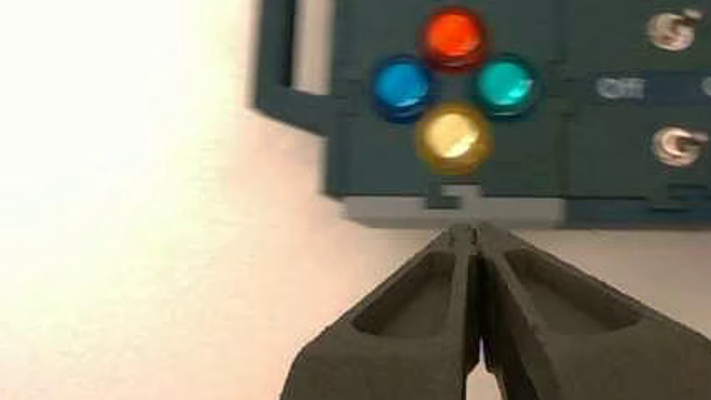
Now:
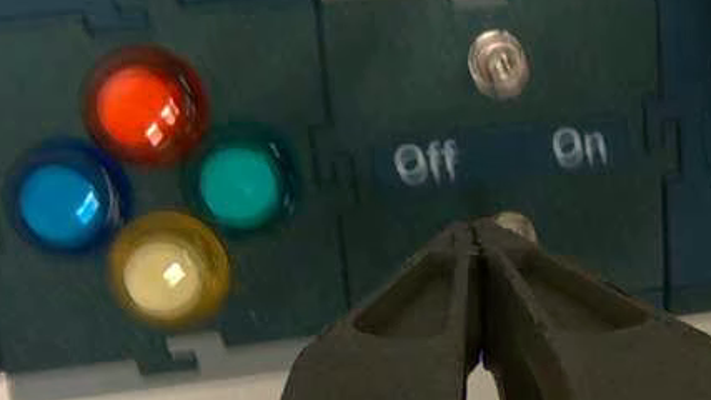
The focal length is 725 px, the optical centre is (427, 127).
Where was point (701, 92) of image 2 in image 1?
out of view
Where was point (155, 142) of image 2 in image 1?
[456, 59]
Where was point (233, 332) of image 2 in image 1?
[487, 187]
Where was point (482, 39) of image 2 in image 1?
[660, 17]
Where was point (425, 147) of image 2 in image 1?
[618, 81]
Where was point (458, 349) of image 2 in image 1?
on the gripper
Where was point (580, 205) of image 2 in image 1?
out of view
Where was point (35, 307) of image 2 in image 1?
[371, 154]
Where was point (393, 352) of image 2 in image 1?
on the gripper
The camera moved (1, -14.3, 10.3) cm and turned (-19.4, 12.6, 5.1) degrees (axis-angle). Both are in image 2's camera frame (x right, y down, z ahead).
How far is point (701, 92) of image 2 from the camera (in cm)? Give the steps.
Match in image 1: out of view, so can't triangulate
Depth by eye ≈ 22.1 cm
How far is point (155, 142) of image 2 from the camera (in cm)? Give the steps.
Match in image 1: (456, 59)
Lens distortion: small
With the camera's turn undone = (456, 59) rotated by (19.4, -12.6, -5.1) degrees = (270, -207)
Shift in y = -207 - 142 = -349 px
Pixels from centre = -207 - 127 = -334 px
Depth = (focal length * move down - pixels from centre * move ahead) / shift = (725 * (-14.3) - (-334) * 10.3) / (-349) = (-10367.5 - (-3440.2)) / (-349) = -6927.3 / (-349) = 19.8 cm
